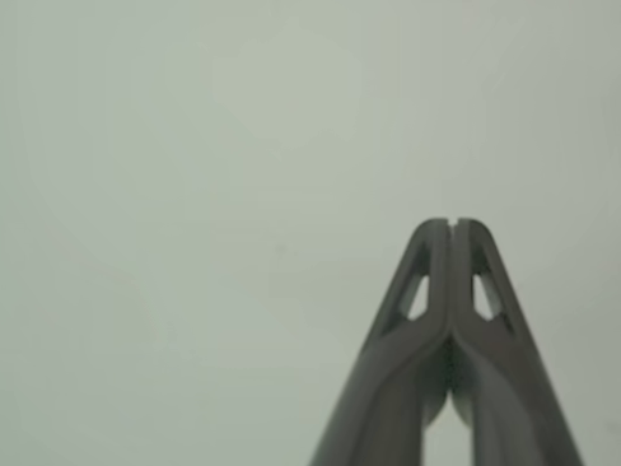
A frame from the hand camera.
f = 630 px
Q: Camera distance of the spot at column 234, row 29? Answer in a sentence.
A: The range from the camera to the spot at column 234, row 29 is 55.4 cm.
Q: Find the depth of the spot at column 27, row 74. Answer in a sentence.
A: The camera sees the spot at column 27, row 74 at a depth of 60.9 cm.
Q: What's the z-distance of the spot at column 367, row 115 from the camera? Answer in a sentence.
A: The depth at the spot at column 367, row 115 is 57.3 cm.
Q: Camera distance of the spot at column 283, row 457? Answer in a sentence.
A: The z-distance from the camera to the spot at column 283, row 457 is 83.0 cm.
Q: Camera distance of the spot at column 602, row 201? Answer in a sentence.
A: The spot at column 602, row 201 lies at roughly 57.3 cm from the camera.
Q: What's the straight distance from the spot at column 27, row 74 over to the spot at column 602, row 201? Reply in plain English.
A: Straight-line distance, the spot at column 27, row 74 to the spot at column 602, row 201: 54.4 cm.
